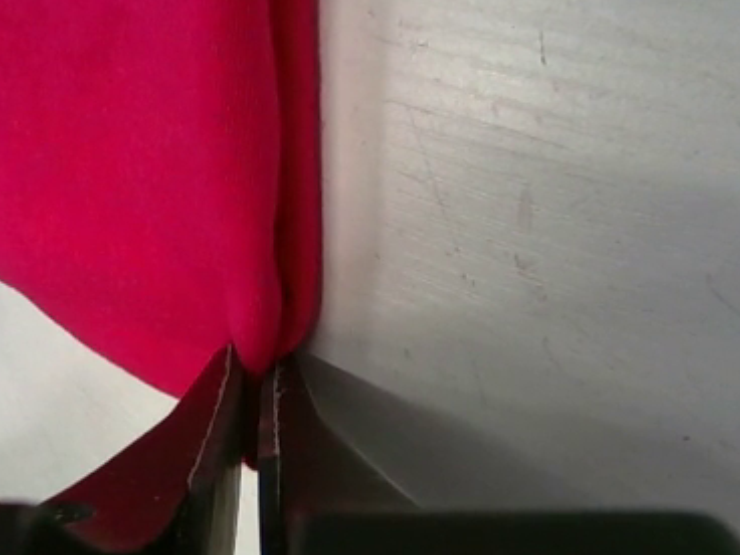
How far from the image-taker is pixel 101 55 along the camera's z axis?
0.428 feet

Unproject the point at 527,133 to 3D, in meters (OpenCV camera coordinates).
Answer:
(0.018, -0.016, 0.092)

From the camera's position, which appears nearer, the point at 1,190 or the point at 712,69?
the point at 712,69

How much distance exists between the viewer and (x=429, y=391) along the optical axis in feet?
0.398

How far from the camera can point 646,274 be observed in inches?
3.48

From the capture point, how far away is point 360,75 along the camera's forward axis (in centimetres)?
10.8

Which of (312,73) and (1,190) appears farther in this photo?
(1,190)

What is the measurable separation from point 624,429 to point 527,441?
0.052 feet

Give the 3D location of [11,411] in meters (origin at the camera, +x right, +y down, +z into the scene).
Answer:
(-0.158, 0.059, 0.332)

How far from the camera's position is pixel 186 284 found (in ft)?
0.461

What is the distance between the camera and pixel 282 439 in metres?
0.098

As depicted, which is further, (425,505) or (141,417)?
(141,417)

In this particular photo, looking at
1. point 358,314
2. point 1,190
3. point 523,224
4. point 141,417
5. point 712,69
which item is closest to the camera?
point 712,69

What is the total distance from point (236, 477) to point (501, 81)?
0.054 metres

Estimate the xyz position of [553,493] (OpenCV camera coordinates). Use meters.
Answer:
(0.025, 0.030, 0.110)

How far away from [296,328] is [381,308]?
0.018 meters

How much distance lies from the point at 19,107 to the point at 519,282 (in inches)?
4.34

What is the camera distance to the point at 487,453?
11.7 cm

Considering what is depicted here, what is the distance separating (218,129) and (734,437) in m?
0.077

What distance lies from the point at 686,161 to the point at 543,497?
53 millimetres

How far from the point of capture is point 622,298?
0.091 metres

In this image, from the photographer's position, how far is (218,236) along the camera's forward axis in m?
0.124

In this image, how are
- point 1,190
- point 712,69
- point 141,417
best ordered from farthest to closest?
point 141,417 → point 1,190 → point 712,69
